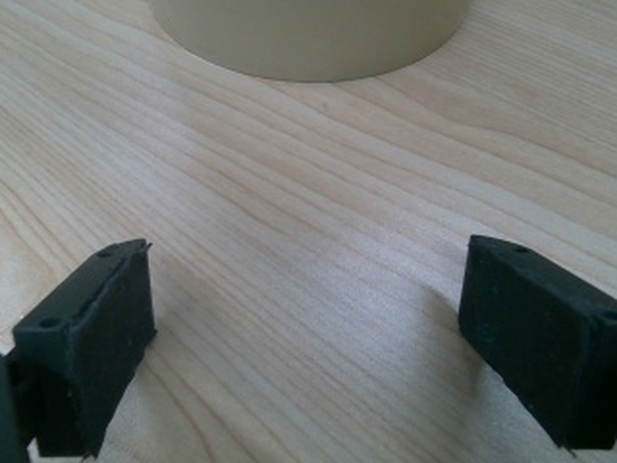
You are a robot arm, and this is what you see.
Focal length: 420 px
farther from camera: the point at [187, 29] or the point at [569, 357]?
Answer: the point at [187, 29]
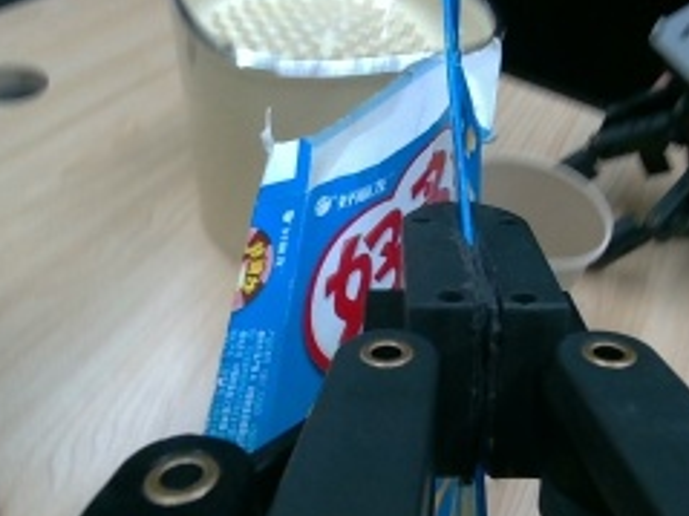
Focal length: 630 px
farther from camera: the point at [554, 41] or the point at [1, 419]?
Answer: the point at [554, 41]
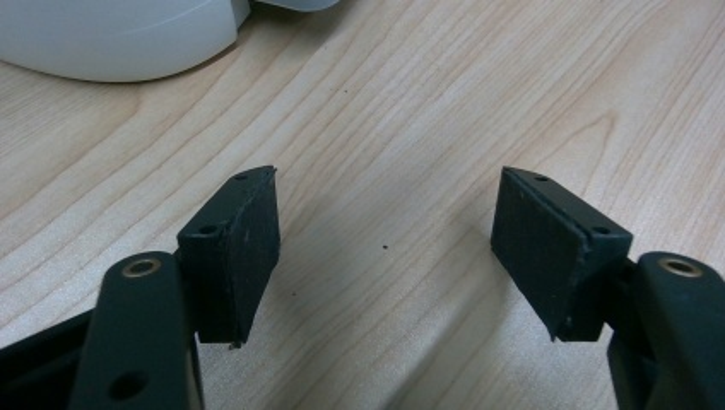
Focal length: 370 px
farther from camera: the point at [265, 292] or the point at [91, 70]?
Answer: the point at [91, 70]
